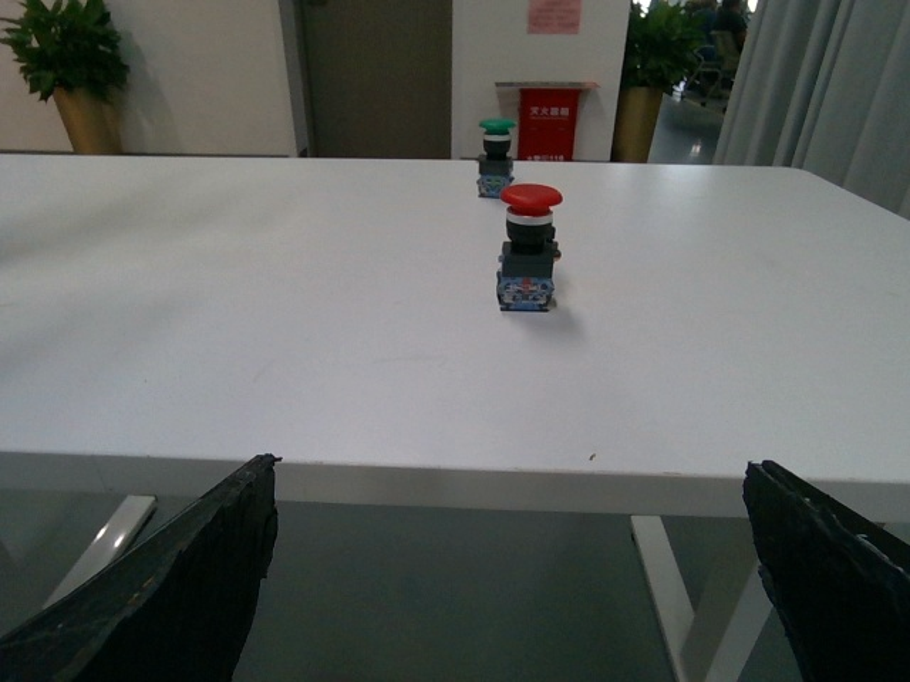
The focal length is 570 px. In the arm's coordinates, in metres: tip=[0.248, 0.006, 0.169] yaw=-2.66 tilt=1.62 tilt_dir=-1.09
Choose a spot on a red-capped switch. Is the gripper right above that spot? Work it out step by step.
Red-capped switch: at (529, 249)
Spot straight below the gripper: below the image
Gap right in the image ≈ 0.036 m
Gap up in the image ≈ 0.264 m
Image right, in the arm's axes = (cos(yaw), sin(yaw)) = (cos(-2.66), sin(-2.66)) = (-0.886, -0.463)
Image up, in the arm's axes = (-sin(yaw), cos(yaw)) = (0.463, -0.886)
Move = gap right × image right + gap up × image up = 0.036 × (-0.886, -0.463) + 0.264 × (0.463, -0.886) = (0.090, -0.251) m
New position = tip + move = (0.248, 0.006) + (0.090, -0.251) = (0.338, -0.245) m
Distance to move = √(0.090² + (-0.251)²) = 0.267 m
Lined up (within 0.02 m)? 0.267 ≥ 0.02, so no
